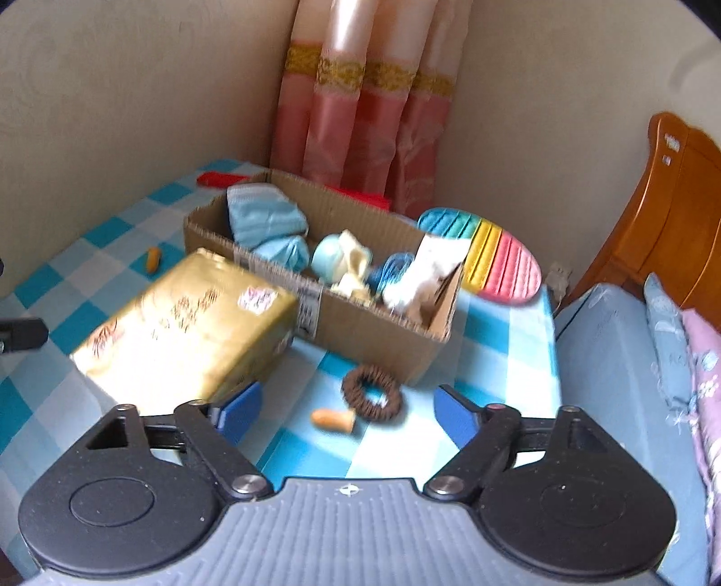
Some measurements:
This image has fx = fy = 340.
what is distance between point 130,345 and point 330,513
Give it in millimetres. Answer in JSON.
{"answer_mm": 171}
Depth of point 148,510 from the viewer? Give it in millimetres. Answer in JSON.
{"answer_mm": 43}
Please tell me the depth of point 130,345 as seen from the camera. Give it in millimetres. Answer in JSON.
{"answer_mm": 166}
